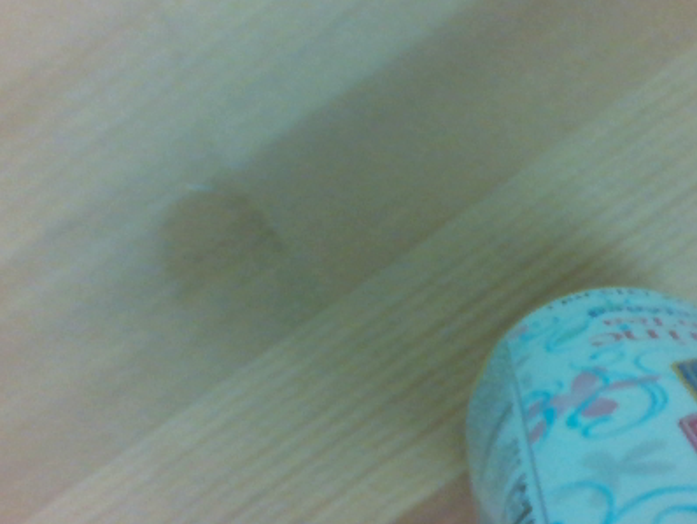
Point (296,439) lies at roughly 7.1 in from the camera.
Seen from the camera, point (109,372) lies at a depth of 6.9 in.
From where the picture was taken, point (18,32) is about 6.5 in away.
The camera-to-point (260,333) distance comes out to 6.9 in.
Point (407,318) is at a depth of 6.9 in.
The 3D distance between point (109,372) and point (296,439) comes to 1.3 in.
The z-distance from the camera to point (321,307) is 6.9 in.
